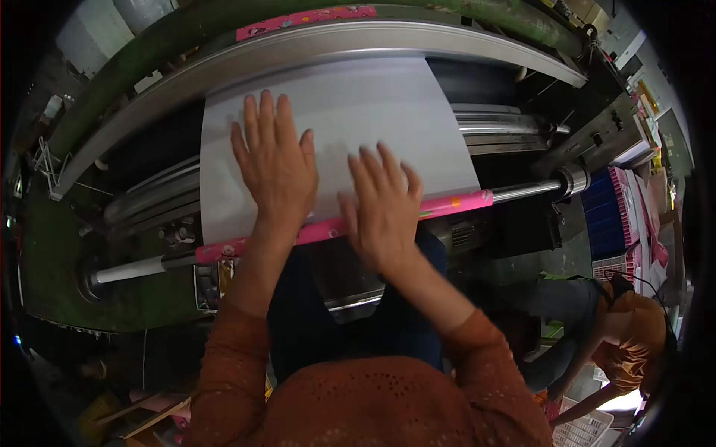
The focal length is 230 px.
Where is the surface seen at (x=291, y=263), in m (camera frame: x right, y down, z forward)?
(-0.118, 0.072, 0.440)

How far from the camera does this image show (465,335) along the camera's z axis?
259mm

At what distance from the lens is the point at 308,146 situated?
0.787ft

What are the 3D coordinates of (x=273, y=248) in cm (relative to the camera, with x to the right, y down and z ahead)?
(-8.7, 2.4, 24.4)

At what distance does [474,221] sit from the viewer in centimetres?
77.6

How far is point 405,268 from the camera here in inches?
10.31

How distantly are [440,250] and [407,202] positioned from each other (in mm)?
323

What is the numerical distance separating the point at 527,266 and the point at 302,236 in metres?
1.46

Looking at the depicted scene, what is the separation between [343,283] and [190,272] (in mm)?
664

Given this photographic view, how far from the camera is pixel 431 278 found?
10.71 inches

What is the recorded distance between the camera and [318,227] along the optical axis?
0.29 meters

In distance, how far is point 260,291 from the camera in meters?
0.25

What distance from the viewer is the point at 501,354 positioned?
0.751 feet

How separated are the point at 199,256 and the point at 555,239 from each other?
32.90 inches

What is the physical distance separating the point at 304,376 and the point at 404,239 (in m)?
0.21

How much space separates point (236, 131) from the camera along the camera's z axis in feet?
0.73

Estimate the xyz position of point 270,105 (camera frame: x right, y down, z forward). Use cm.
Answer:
(-8.9, -13.6, 21.7)

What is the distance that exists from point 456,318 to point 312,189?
0.25 metres
